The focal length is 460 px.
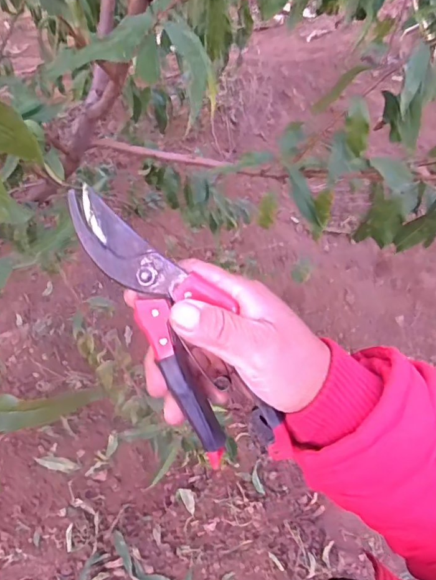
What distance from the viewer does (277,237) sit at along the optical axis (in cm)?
170.5

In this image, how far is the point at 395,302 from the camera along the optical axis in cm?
164.5

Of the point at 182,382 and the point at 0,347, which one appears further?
the point at 0,347

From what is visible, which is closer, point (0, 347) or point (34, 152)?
point (34, 152)

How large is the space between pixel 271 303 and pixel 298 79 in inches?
95.02

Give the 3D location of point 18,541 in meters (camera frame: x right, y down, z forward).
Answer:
(-0.552, 0.693, 1.157)

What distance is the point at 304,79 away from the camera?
7.905 ft

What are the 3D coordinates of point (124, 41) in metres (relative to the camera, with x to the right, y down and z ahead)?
(-0.076, -0.198, 0.388)

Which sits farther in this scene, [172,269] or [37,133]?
[37,133]

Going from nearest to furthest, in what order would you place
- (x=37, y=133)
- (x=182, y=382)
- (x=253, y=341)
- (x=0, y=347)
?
(x=253, y=341), (x=182, y=382), (x=37, y=133), (x=0, y=347)

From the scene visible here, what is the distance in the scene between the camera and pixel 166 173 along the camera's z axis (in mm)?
1143

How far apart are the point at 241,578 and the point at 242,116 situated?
1.828 m

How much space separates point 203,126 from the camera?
215.7cm

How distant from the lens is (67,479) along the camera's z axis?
1240 millimetres

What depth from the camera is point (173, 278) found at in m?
0.258

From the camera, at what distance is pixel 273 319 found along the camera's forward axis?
0.249m

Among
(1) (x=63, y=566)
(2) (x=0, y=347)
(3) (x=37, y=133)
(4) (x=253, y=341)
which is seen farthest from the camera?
(2) (x=0, y=347)

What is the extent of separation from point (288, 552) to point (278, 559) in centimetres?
3.1

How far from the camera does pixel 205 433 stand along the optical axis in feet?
0.897

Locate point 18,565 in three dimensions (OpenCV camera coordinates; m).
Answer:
(-0.539, 0.746, 1.128)

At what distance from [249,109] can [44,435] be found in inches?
64.62

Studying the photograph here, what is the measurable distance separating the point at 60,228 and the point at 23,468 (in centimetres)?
80.5

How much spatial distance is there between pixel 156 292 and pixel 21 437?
1.232 metres
